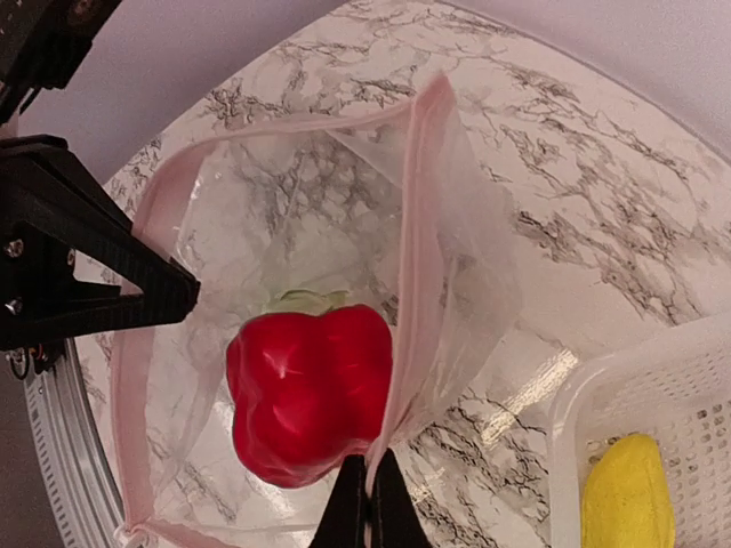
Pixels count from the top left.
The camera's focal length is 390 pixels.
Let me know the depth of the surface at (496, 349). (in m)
Around 0.279 m
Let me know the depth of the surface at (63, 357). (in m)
Around 0.407 m
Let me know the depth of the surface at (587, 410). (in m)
Around 0.162 m
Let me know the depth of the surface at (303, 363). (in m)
Around 0.111 m
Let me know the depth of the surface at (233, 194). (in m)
Around 0.423 m
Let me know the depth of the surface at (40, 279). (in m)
Around 0.109 m
